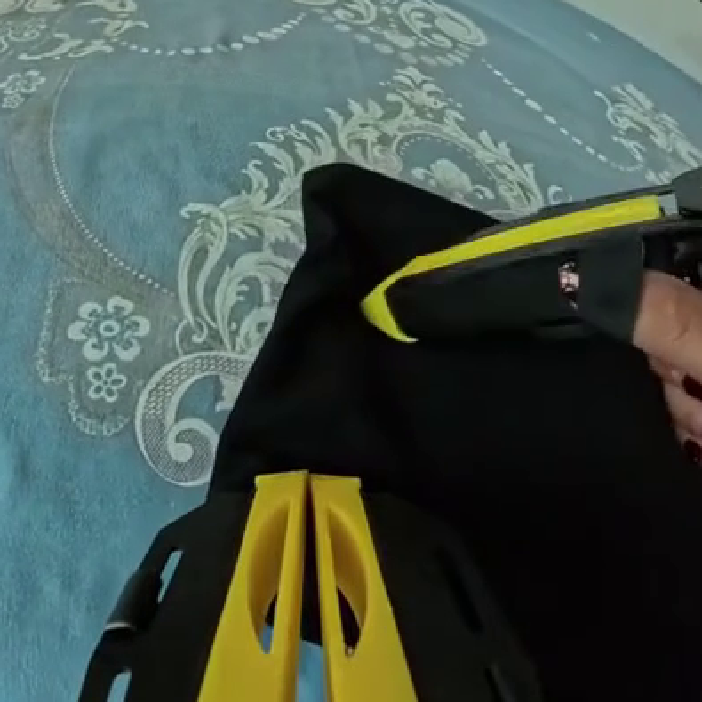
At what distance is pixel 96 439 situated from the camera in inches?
7.37

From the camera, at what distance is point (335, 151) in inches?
12.67

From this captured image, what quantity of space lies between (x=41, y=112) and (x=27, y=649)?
0.33m

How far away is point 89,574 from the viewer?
15.8cm

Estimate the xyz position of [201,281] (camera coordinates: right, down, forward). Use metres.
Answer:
(-0.072, -0.036, 0.243)

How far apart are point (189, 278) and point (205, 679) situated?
0.21 meters

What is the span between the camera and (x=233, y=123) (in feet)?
1.04

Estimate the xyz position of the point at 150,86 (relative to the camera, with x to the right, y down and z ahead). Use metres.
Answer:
(-0.134, -0.196, 0.323)

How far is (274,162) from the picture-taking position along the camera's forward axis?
30.3cm

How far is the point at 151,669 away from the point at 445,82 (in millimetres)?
468

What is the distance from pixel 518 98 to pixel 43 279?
0.42 meters

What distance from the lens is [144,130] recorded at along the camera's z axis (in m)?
0.29

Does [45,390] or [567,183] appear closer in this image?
[45,390]

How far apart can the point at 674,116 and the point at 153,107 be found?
64.9 cm

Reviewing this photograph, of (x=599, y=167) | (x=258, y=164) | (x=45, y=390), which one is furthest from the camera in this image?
(x=599, y=167)

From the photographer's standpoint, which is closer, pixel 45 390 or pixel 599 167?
pixel 45 390

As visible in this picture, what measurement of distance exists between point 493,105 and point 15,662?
500mm

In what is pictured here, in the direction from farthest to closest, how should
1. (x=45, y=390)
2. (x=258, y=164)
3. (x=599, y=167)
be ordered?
(x=599, y=167)
(x=258, y=164)
(x=45, y=390)

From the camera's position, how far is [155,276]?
0.24 m

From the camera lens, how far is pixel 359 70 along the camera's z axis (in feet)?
1.28

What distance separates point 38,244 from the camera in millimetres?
232

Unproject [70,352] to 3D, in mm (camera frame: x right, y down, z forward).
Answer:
(-125, -5, 205)
